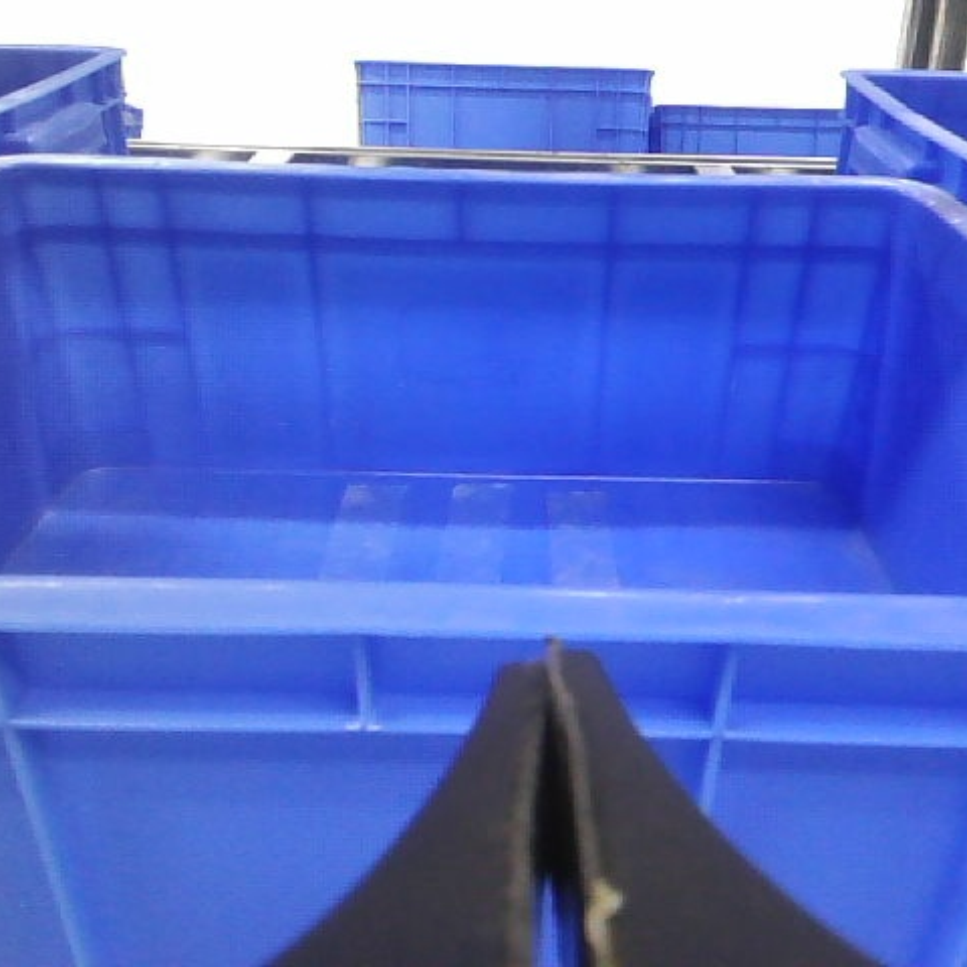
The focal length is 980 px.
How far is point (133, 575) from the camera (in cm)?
43.1
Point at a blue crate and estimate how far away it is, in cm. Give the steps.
Location: (418, 105)
Edge pixels: (360, 103), (650, 112)
Size in pixels = √((650 - 360)² + (112 - 103)²) = 290 px
True size ≈ 36.0 cm
Distance from the camera = focal length · true size / size in pixels = 980 · 36.0 / 290 = 121.7 cm
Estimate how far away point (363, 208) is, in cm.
43.4
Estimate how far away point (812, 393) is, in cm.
47.6
